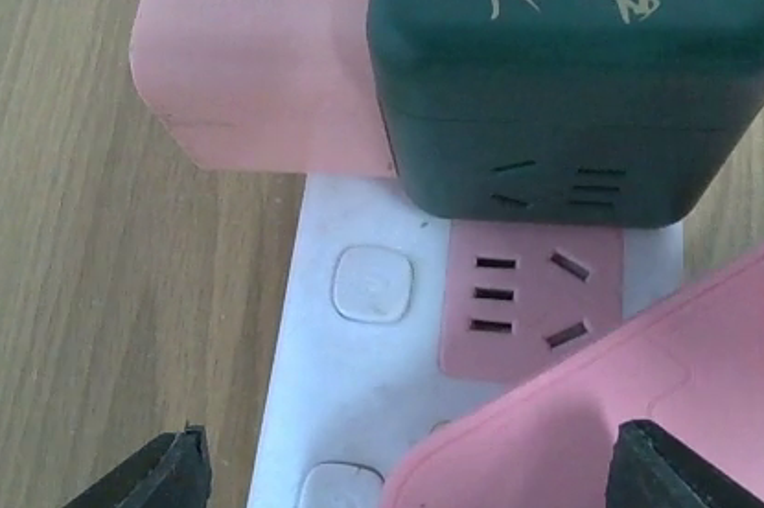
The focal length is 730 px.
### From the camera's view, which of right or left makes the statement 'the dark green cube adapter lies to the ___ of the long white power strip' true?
right

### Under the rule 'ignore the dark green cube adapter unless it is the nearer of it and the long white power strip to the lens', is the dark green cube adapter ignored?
no

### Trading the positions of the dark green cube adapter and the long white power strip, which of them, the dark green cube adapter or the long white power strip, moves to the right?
the long white power strip

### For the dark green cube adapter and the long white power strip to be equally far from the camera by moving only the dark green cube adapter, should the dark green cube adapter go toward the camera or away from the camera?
away from the camera

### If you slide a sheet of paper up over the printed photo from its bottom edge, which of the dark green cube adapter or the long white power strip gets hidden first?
the long white power strip

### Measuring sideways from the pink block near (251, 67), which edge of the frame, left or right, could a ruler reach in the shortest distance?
left

